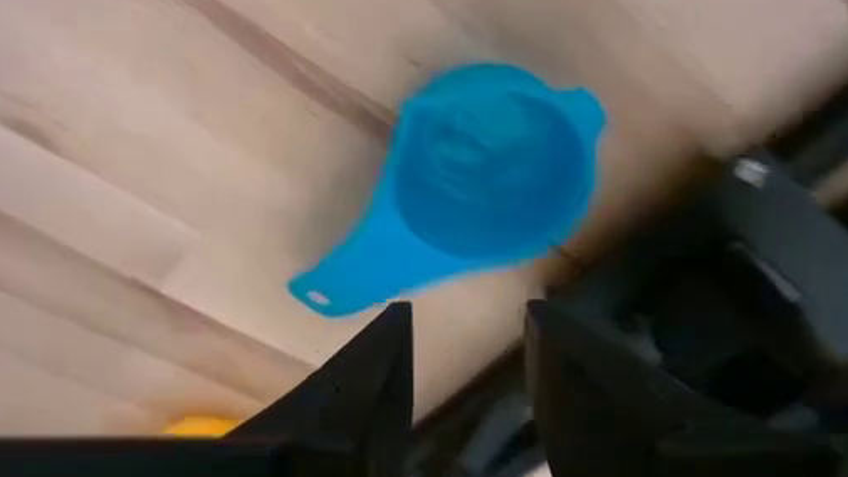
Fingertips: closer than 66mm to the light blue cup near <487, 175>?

No.

